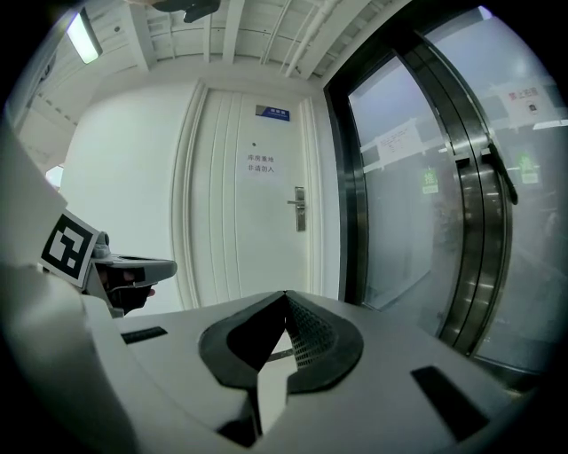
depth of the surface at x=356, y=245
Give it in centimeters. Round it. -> Roughly 104 centimeters from the viewpoint.
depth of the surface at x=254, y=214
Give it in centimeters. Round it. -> Roughly 87 centimeters from the viewpoint.
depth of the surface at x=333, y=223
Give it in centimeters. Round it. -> Roughly 104 centimeters from the viewpoint.
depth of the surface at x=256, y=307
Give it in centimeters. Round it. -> Roughly 8 centimeters from the viewpoint.
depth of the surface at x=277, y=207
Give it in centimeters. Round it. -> Roughly 93 centimeters from the viewpoint.
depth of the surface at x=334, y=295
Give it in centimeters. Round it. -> Roughly 105 centimeters from the viewpoint.
